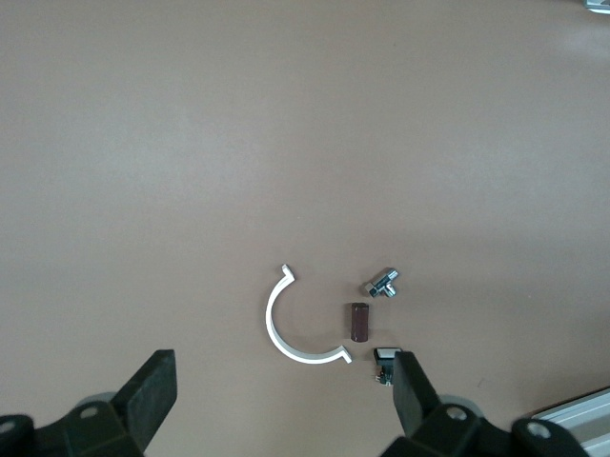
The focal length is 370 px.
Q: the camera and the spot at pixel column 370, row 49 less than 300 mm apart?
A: Nope
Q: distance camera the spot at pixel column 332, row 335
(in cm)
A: 64.4 cm
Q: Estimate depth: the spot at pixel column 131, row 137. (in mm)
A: 599 mm
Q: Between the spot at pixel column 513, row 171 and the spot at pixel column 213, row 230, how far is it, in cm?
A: 51.7 cm
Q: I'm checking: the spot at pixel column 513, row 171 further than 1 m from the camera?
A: Nope
